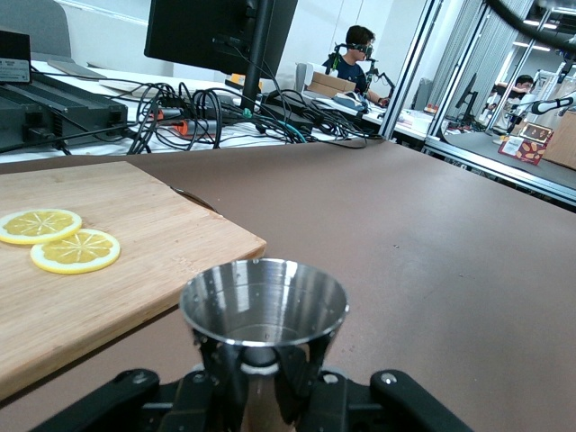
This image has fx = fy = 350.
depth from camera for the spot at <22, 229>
0.272 m
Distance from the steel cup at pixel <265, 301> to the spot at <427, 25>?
1.255 m
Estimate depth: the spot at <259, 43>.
0.931 m
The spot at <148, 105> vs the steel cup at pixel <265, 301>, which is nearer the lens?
The steel cup at pixel <265, 301>
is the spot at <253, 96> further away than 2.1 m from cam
No
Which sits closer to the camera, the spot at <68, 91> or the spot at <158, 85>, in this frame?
The spot at <68, 91>
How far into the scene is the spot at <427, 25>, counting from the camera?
1.103 m
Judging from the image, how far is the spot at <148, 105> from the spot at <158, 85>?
0.047 m
